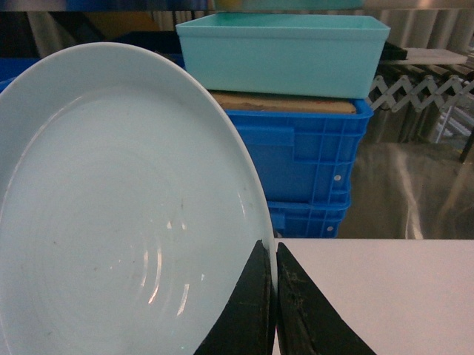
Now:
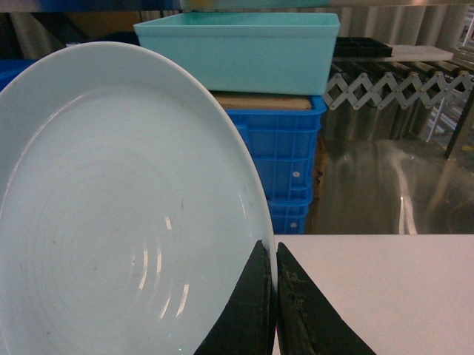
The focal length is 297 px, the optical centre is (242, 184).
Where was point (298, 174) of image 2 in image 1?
[339, 178]
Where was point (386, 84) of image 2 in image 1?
[401, 87]
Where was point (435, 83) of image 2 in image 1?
[450, 87]
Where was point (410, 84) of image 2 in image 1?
[425, 87]
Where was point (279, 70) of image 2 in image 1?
[323, 73]
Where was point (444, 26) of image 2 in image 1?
[455, 29]
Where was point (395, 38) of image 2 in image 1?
[407, 41]
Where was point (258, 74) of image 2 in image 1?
[300, 76]
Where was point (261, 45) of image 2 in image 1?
[306, 47]
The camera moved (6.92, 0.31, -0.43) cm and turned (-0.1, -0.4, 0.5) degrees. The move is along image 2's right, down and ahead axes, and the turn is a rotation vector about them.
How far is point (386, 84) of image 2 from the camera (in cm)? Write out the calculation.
In image 1: (401, 87)
Lens distortion: small
Corrected for the turn = (401, 87) rotated by (0.1, 0.4, -0.5) degrees = (403, 85)
Shift in x = 403 − 386 = 17 px
Pixels from centre = 403 − 242 = 161 px
Depth = (focal length × move right − pixels from centre × move ahead) ÷ shift = (297 × 6.92 − 161 × (-0.43)) ÷ 17 = (2055.24 − (-69.23)) ÷ 17 = 2124.47 ÷ 17 = 125.0 cm
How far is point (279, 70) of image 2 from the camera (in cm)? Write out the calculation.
In image 1: (323, 73)
Lens distortion: small
Corrected for the turn = (323, 73) rotated by (0.1, 0.4, -0.5) degrees = (324, 71)
Shift in x = 324 − 279 = 45 px
Pixels from centre = 324 − 242 = 82 px
Depth = (focal length × move right − pixels from centre × move ahead) ÷ shift = (297 × 6.92 − 82 × (-0.43)) ÷ 45 = (2055.24 − (-35.26)) ÷ 45 = 2090.5 ÷ 45 = 46.5 cm
